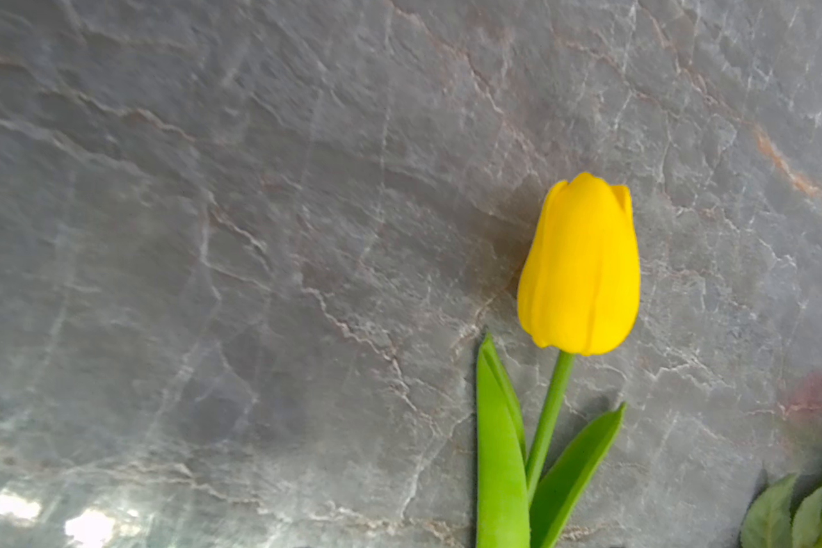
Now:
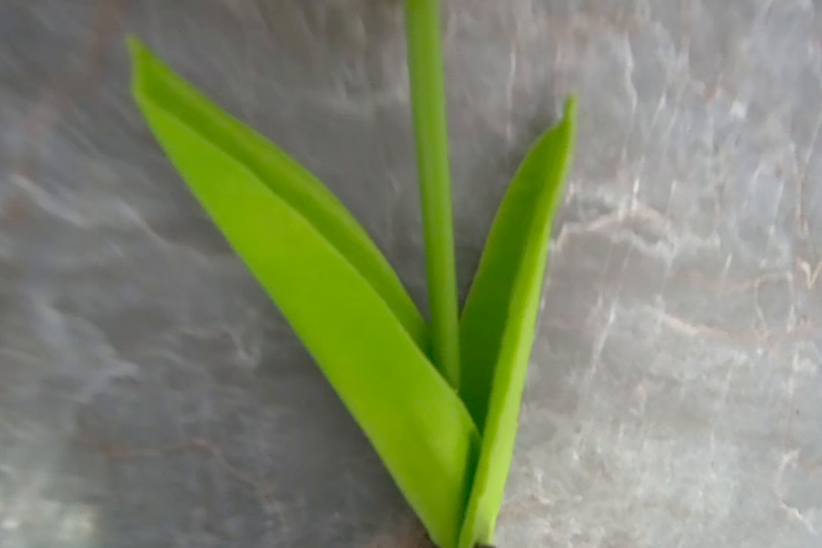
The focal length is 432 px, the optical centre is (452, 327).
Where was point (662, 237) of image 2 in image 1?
[707, 379]
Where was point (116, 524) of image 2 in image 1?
[448, 487]
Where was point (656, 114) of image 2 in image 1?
[712, 315]
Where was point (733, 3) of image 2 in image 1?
[756, 264]
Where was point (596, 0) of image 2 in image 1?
[693, 262]
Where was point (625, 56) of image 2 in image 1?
[702, 287]
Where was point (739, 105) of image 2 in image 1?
[754, 313]
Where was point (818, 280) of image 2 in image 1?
[789, 416]
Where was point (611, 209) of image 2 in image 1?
[684, 361]
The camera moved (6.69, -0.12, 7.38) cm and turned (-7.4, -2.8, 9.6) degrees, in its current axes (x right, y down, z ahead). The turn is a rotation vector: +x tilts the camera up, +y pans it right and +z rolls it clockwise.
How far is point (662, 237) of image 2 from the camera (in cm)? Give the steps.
Same point in image 1: (707, 379)
Lens distortion: small
Corrected for the turn = (707, 379) rotated by (7.4, 2.8, -9.6) degrees = (737, 278)
Disparity in x = 737 - 662 = 75 px
Pixels from centre = 737 - 452 = 285 px
Depth = (focal length * move right - pixels from centre * move ahead) / disparity = (432 * 6.69 - 285 * 7.38) / 75 = (2890.08 - 2103.3) / 75 = 786.78 / 75 = 10.5 cm
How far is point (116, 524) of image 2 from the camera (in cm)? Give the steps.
Same point in image 1: (448, 487)
Lens distortion: small, but non-square pixels can throw off triangulation
Depth by eye ~ 7.0 cm
